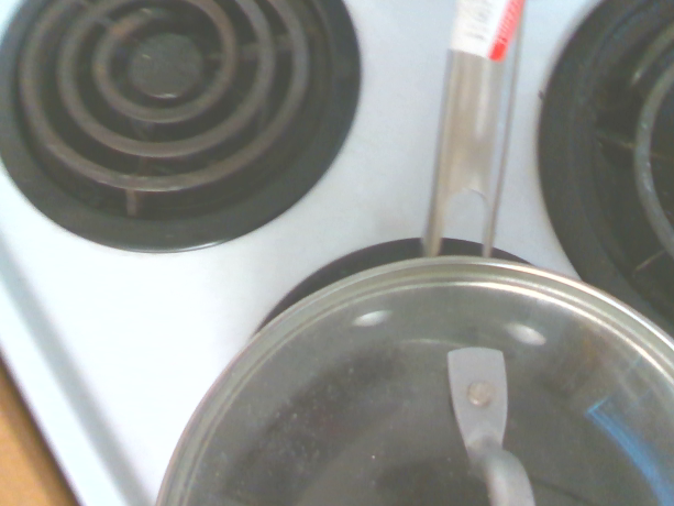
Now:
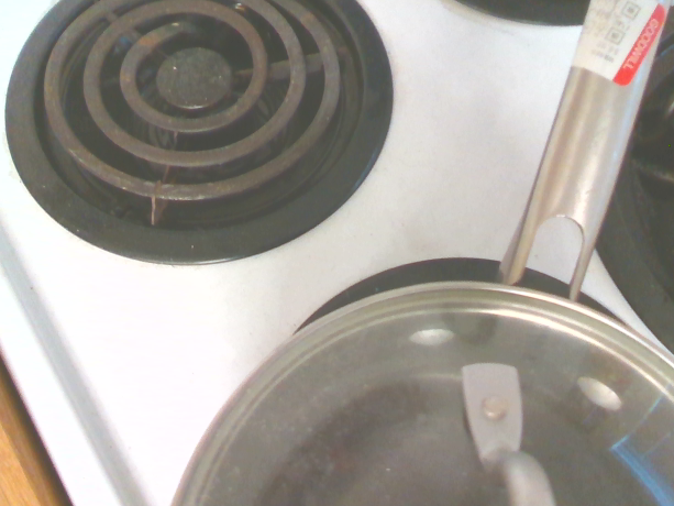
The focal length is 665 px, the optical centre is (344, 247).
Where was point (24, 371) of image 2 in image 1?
[20, 357]
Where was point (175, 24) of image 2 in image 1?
[145, 10]
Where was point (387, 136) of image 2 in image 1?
[355, 118]
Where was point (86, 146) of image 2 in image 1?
[64, 139]
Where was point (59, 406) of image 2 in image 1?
[54, 389]
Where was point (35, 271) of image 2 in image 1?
[25, 262]
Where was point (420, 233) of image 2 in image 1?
[387, 215]
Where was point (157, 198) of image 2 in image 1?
[134, 190]
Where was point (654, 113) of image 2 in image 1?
[619, 86]
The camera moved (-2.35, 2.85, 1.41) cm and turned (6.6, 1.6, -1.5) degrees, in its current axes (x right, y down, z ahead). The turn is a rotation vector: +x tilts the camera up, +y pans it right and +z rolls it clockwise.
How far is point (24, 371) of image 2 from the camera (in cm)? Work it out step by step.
Same point in image 1: (20, 357)
Lens distortion: small
Corrected for the turn = (20, 357) rotated by (-6.6, -1.6, 1.5) degrees = (-16, 431)
Parallax in y = 431 - 371 = 60 px
Pixels from centre = 431 - 247 = 184 px
Depth = (focal length * move down - pixels from centre * move ahead) / parallax = (665 * 2.85 - 184 * 1.41) / 60 = (1895.25 - 259.44) / 60 = 1635.81 / 60 = 27.3 cm
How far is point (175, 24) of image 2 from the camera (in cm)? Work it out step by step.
Same point in image 1: (145, 10)
Lens distortion: small
Corrected for the turn = (145, 10) rotated by (-6.6, -1.6, 1.5) degrees = (137, 87)
Parallax in y = 87 - 24 = 63 px
Pixels from centre = 87 - 247 = -160 px
Depth = (focal length * move down - pixels from centre * move ahead) / parallax = (665 * 2.85 - (-160) * 1.41) / 63 = (1895.25 - (-225.6)) / 63 = 2120.85 / 63 = 33.7 cm
